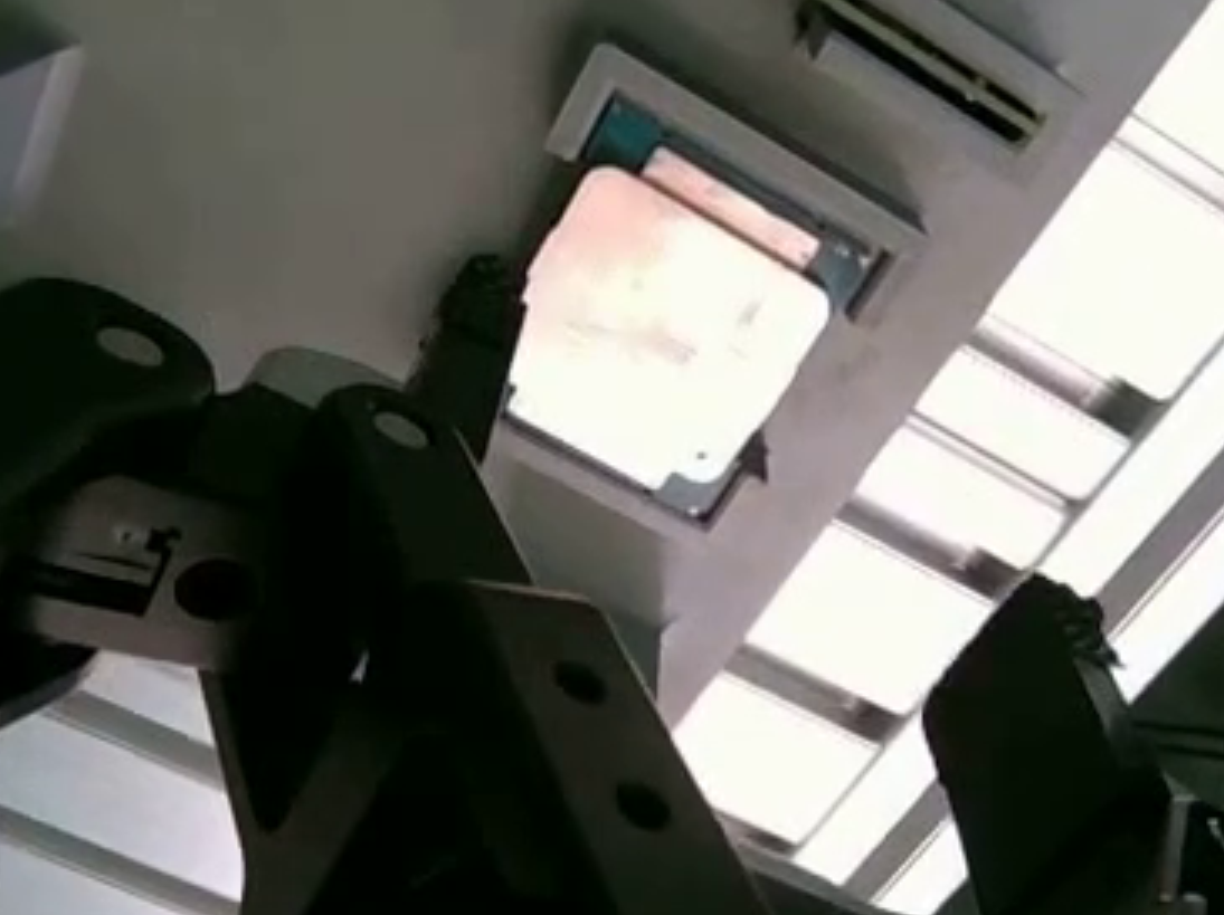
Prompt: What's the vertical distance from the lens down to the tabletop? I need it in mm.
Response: 211 mm

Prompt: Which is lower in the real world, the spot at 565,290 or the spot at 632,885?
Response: the spot at 565,290

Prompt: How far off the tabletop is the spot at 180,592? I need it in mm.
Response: 128 mm

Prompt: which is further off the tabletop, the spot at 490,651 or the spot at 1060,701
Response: the spot at 490,651

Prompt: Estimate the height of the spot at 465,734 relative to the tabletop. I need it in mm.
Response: 145 mm

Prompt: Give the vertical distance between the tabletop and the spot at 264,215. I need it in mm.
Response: 0 mm

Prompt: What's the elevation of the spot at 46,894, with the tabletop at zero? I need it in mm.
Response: 0 mm

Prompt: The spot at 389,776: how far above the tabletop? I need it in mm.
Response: 140 mm

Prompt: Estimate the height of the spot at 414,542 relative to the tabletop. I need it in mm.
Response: 128 mm

